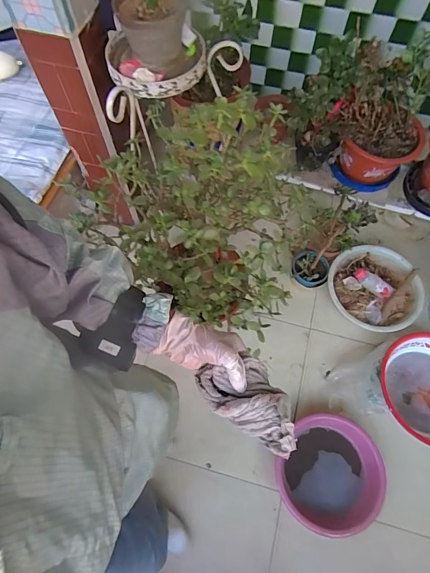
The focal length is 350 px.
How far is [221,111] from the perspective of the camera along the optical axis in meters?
0.68

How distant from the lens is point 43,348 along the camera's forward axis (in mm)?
220

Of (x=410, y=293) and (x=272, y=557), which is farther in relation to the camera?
(x=410, y=293)

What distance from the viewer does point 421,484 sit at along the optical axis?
4.017 ft

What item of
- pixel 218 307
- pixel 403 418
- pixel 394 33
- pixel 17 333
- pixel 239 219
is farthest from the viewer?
pixel 394 33

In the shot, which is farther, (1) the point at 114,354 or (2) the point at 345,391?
(2) the point at 345,391

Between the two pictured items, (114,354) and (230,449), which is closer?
(114,354)

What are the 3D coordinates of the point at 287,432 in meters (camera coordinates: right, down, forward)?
(0.083, 0.167, 0.397)

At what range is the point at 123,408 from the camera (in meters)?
0.48

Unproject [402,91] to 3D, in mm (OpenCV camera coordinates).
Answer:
(703, -731, 1299)

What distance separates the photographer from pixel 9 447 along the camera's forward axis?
195 mm

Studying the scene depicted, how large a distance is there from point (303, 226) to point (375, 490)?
862 mm

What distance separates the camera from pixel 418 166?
1.36 m

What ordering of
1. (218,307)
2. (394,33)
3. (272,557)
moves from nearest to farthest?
1. (218,307)
2. (272,557)
3. (394,33)

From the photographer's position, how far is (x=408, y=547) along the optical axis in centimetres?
113.3

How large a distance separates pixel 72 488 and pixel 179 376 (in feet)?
3.25

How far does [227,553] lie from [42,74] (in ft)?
5.11

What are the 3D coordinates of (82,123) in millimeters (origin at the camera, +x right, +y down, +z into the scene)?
(-419, -517, 1100)

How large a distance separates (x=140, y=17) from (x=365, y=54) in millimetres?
676

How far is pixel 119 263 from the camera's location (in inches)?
16.88

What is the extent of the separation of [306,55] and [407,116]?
2.274ft

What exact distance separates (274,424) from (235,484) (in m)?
0.93

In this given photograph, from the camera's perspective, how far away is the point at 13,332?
7.54 inches
